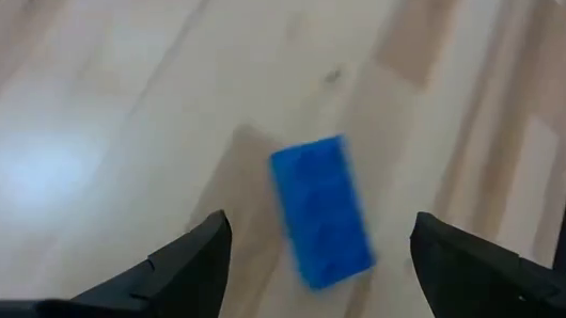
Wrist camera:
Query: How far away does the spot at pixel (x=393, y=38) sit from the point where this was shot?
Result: The depth is 209 mm.
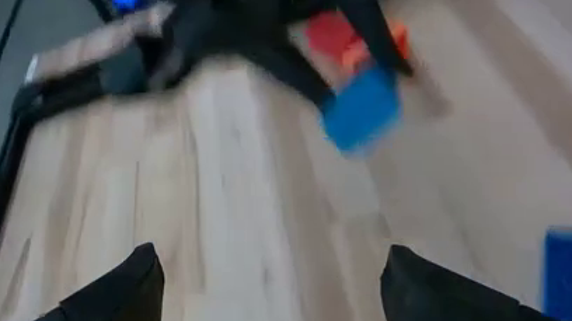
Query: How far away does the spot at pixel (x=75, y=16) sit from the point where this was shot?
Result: The depth is 2803 mm.
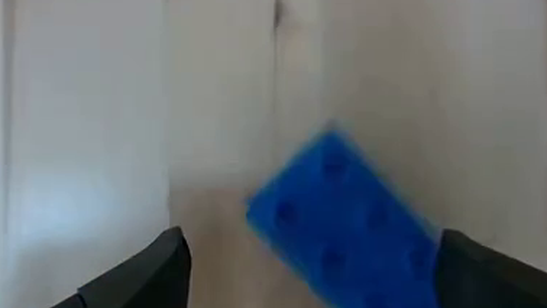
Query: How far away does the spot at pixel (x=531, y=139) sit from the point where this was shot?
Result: The depth is 150 mm.
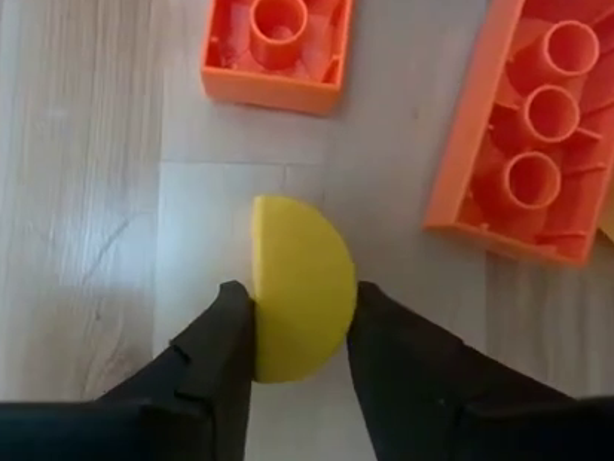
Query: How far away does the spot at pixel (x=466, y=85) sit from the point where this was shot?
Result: The depth is 131 mm.
